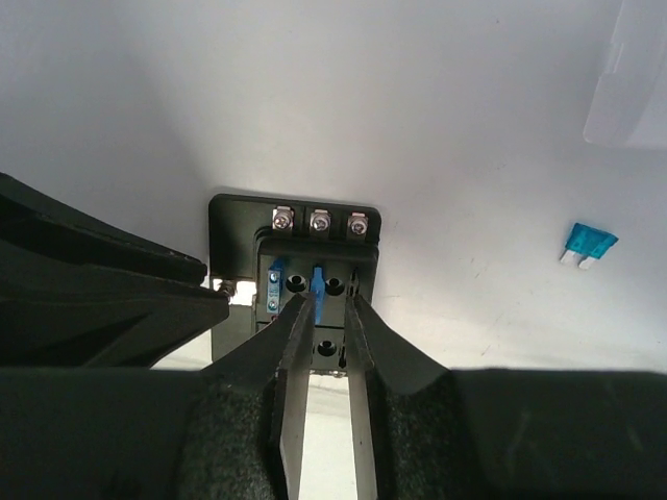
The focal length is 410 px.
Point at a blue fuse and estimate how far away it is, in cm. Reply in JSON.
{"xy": [589, 244], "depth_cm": 17.8}
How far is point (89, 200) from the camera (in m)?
0.170
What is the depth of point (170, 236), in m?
0.177
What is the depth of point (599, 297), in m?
0.192
